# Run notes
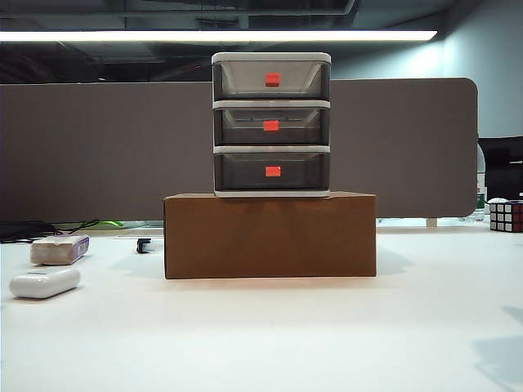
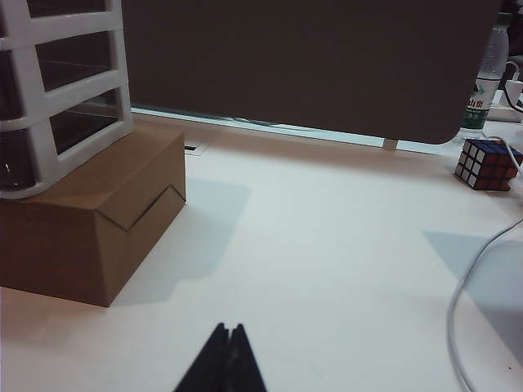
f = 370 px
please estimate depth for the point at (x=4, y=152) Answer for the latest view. About 25.1 cm
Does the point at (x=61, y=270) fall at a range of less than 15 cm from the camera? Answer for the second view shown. No
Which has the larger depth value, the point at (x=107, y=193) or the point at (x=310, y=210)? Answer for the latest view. The point at (x=310, y=210)
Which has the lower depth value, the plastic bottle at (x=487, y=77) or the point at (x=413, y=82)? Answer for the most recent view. The point at (x=413, y=82)
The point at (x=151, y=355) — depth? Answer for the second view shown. About 26.7 cm
